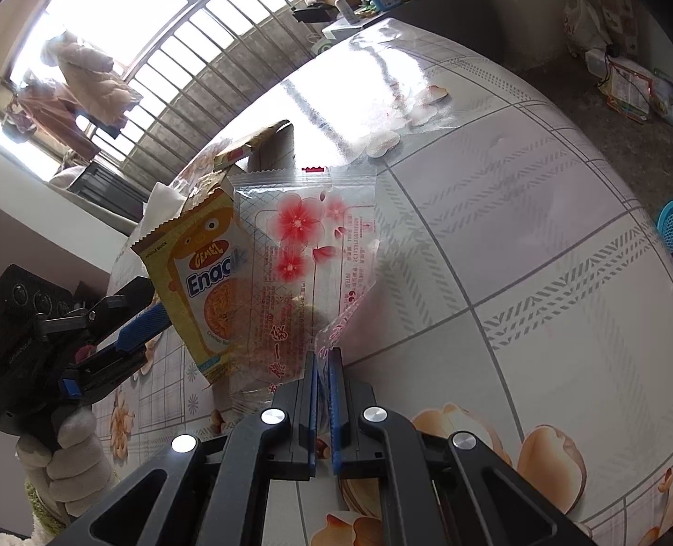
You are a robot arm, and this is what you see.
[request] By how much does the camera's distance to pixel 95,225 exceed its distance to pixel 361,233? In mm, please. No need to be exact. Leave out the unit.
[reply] 944
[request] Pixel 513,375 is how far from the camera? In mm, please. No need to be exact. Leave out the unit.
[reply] 85
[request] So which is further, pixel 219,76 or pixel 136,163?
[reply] pixel 136,163
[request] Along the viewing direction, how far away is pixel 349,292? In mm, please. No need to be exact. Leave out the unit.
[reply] 136
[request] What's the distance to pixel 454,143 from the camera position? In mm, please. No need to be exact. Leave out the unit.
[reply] 148
